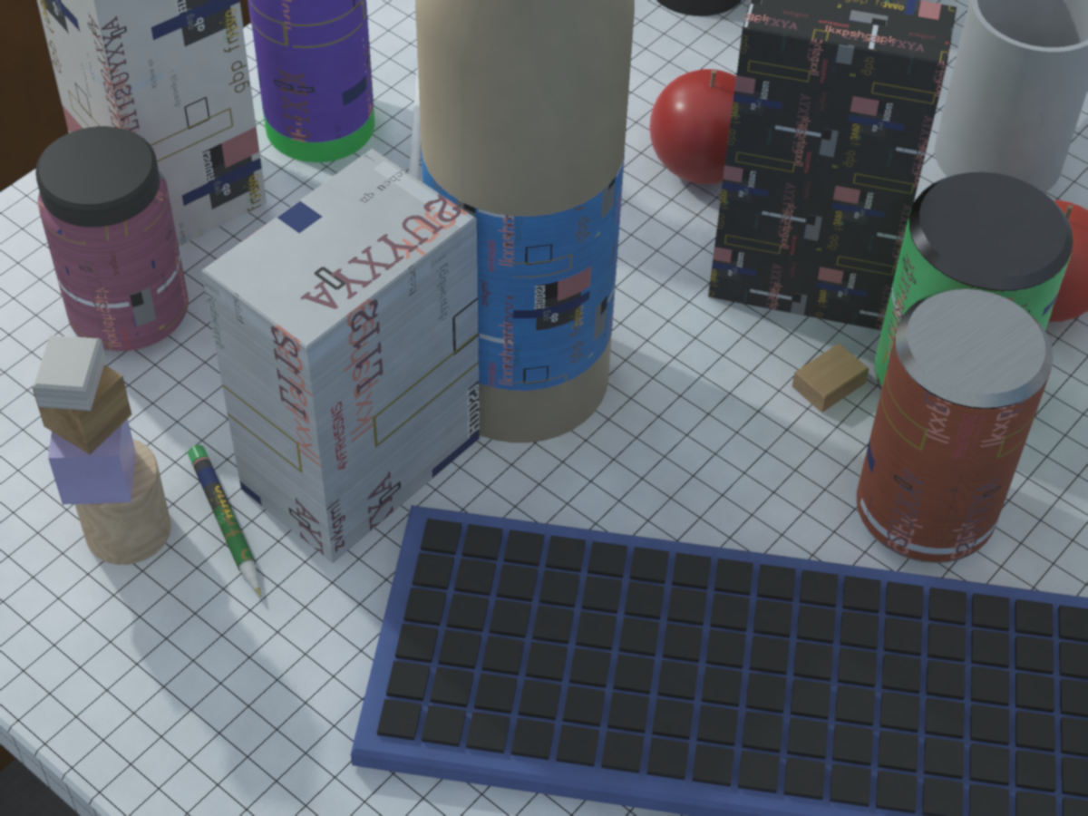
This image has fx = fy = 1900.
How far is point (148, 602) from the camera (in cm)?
85.3
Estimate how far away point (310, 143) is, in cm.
102.0
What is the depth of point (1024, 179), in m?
1.009
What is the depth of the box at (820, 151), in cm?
87.2
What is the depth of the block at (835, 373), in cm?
95.0
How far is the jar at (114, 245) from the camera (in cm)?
93.7
